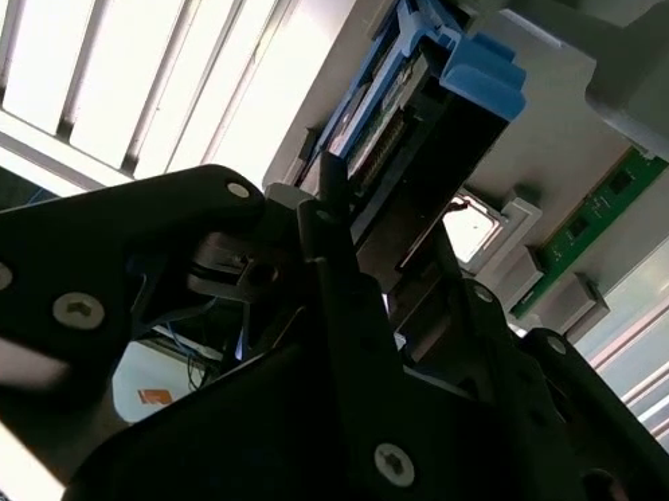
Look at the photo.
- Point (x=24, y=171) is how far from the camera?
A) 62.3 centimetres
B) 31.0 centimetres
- B
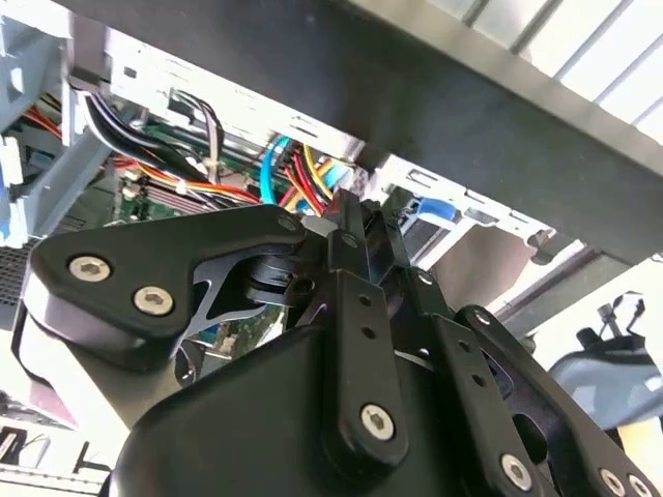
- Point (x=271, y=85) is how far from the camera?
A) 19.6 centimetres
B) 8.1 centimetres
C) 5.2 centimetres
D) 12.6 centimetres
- D
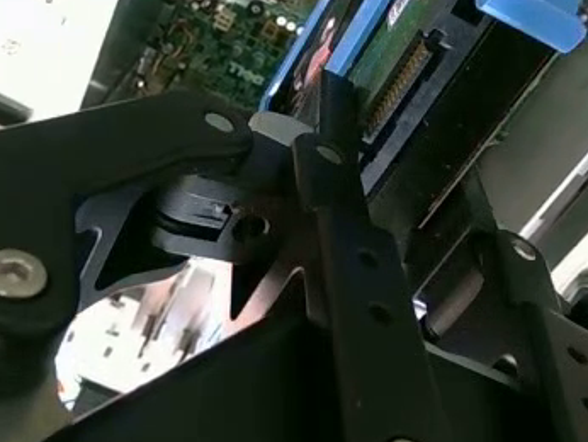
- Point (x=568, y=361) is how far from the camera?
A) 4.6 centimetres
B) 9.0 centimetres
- B
